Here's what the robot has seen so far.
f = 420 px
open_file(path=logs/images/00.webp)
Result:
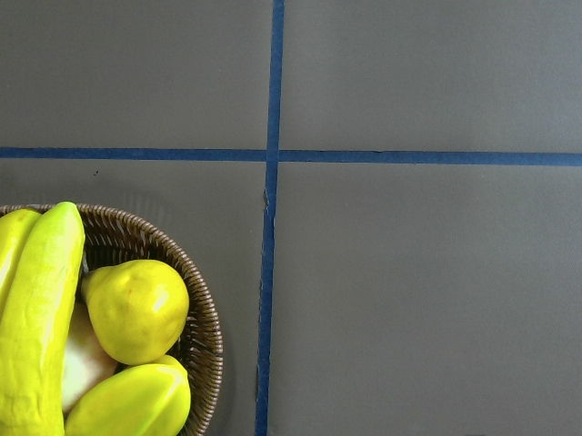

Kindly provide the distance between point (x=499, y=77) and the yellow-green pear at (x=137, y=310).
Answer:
32.7 cm
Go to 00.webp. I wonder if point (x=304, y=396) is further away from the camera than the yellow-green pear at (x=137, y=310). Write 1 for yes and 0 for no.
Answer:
1
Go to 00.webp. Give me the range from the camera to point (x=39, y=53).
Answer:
38.7 cm
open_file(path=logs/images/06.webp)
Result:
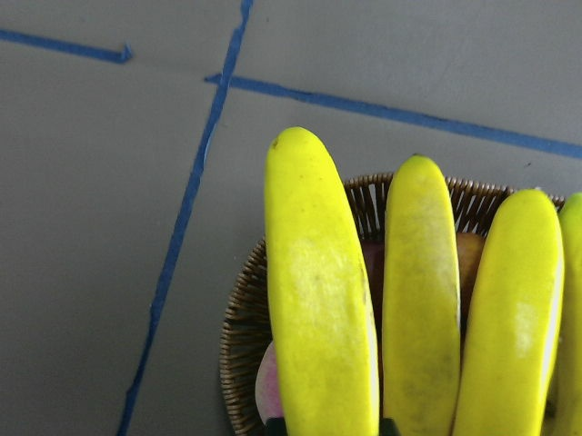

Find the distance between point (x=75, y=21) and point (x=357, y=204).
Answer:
30.2 cm
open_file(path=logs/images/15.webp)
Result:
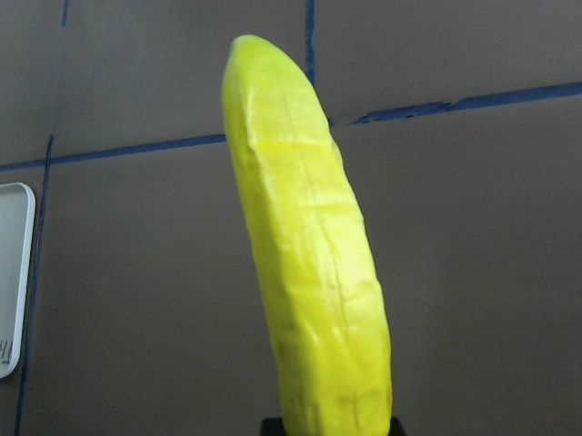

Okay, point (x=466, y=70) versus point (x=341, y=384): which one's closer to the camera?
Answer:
point (x=341, y=384)
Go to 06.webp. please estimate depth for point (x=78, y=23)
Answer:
37.2 cm
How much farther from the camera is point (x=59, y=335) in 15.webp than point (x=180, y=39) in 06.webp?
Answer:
17.2 cm
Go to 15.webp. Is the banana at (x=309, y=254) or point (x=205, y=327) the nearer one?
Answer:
the banana at (x=309, y=254)
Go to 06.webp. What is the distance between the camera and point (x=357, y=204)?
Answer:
28.9 cm
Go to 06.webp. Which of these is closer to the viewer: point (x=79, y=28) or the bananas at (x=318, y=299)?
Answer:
the bananas at (x=318, y=299)
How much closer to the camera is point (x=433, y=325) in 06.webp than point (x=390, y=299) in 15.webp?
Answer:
15.0 cm
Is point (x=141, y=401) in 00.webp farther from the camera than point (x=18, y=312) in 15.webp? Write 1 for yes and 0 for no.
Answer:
0
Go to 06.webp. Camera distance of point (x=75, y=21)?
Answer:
37.3 cm
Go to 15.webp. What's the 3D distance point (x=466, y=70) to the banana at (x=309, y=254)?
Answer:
29.8 cm
